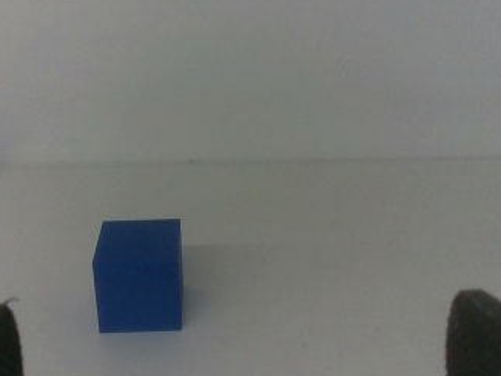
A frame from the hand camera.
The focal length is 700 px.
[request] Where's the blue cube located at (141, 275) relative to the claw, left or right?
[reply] left
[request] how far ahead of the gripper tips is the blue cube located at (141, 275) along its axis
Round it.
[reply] approximately 10in
